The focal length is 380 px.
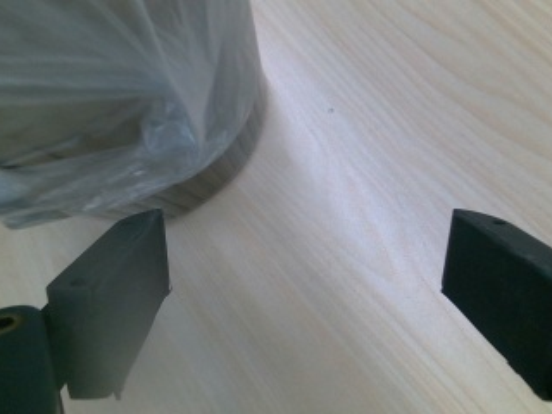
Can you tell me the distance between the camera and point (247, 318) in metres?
0.23

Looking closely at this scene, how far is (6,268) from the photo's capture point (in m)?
0.25

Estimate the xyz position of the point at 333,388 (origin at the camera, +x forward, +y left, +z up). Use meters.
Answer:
(0.215, -0.033, -0.105)

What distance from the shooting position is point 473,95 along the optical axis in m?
0.24

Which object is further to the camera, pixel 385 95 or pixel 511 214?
pixel 385 95

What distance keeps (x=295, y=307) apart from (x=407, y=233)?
81 mm

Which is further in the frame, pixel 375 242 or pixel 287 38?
pixel 287 38

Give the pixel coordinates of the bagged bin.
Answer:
(80, 104)

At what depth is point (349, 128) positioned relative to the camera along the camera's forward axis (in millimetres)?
245

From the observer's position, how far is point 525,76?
9.35 inches

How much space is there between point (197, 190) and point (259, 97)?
7.7cm

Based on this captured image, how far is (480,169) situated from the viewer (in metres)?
0.23

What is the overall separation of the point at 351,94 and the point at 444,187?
0.09 meters

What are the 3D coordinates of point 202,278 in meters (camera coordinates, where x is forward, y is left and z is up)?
(0.238, 0.047, -0.046)

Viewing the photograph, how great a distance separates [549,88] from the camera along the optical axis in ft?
0.77

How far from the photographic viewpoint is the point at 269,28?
10.54 inches

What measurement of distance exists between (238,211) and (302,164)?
5.1cm

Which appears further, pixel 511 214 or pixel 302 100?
pixel 302 100
